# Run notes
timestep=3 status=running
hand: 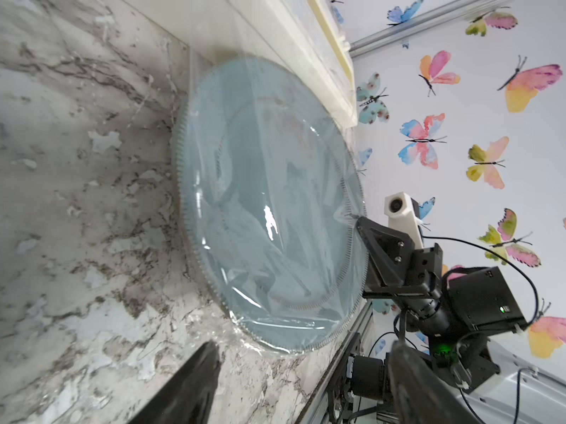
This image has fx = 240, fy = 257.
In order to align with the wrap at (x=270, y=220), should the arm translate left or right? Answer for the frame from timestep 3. left
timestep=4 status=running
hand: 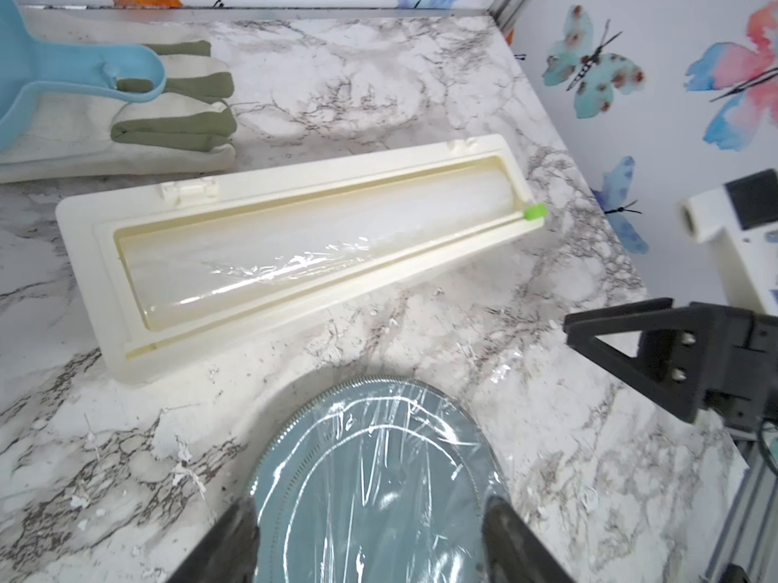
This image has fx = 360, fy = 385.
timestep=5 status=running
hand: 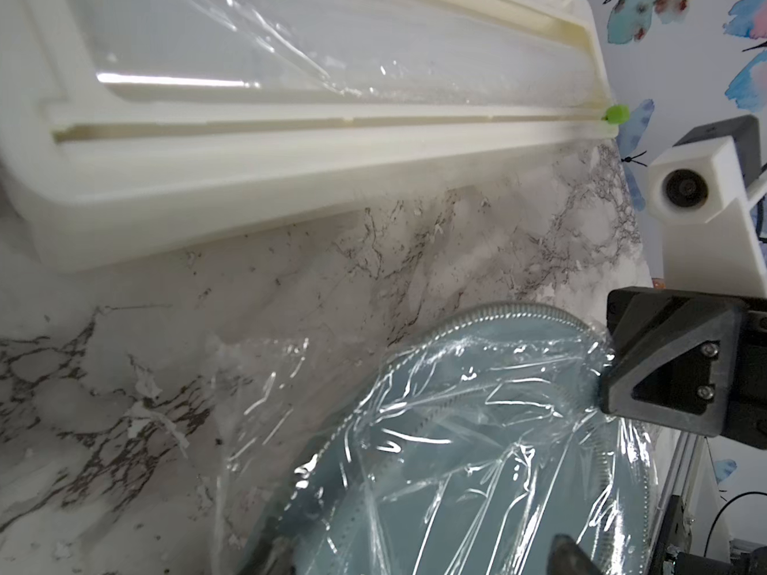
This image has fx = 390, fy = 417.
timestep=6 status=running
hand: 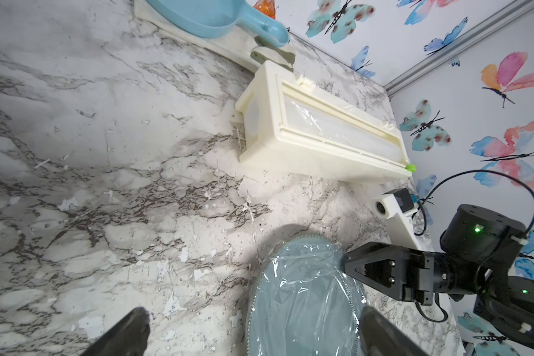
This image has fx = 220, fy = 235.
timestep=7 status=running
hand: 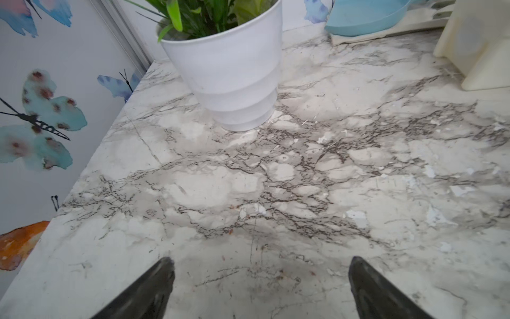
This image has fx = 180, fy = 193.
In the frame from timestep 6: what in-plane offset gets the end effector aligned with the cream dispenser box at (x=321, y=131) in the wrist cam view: 3.5 inches right, then 1.3 inches up
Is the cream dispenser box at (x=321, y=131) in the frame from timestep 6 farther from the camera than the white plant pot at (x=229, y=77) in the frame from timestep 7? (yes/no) yes
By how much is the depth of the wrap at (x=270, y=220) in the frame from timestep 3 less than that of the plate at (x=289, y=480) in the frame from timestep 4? 3.4 inches
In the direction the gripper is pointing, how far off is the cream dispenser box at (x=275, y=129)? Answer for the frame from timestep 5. ~2.1 inches
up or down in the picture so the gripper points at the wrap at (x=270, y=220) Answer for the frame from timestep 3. up
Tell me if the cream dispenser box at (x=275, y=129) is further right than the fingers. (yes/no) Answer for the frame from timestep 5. no
